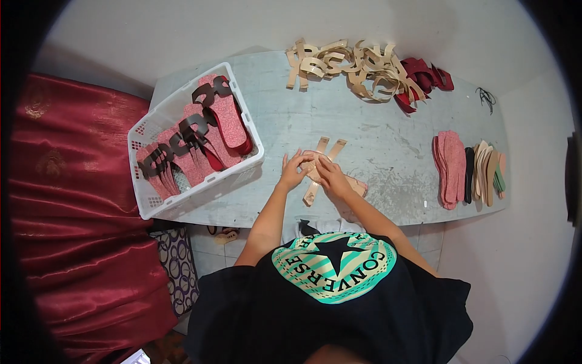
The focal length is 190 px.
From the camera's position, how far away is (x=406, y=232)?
132.6 cm

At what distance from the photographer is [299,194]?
58.7 cm

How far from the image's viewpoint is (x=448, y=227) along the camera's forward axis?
1.202 m

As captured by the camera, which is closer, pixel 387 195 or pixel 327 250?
pixel 327 250

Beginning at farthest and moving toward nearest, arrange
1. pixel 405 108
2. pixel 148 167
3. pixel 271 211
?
pixel 405 108
pixel 148 167
pixel 271 211

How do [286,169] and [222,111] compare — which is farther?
[286,169]

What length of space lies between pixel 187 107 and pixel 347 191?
1.706 ft

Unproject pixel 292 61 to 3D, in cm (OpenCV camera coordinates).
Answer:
(-1.4, -45.4, 61.4)

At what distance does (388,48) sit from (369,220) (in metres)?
0.612

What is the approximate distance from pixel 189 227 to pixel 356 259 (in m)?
1.534

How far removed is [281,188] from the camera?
0.495m

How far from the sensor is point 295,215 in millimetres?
575

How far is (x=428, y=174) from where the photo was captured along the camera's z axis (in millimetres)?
567

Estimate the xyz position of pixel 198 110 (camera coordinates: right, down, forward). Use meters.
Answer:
(-0.288, -0.205, 0.473)

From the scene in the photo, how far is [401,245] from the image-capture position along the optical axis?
30.6cm

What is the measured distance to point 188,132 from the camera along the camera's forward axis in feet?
1.596

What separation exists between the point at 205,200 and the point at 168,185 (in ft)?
0.497

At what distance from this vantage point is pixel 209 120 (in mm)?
494

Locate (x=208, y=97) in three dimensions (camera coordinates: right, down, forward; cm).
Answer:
(-23.7, -22.5, 43.7)

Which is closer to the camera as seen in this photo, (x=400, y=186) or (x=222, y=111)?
(x=222, y=111)

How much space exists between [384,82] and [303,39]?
349 mm

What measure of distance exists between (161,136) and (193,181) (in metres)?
0.187

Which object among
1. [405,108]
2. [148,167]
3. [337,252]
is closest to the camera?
[337,252]
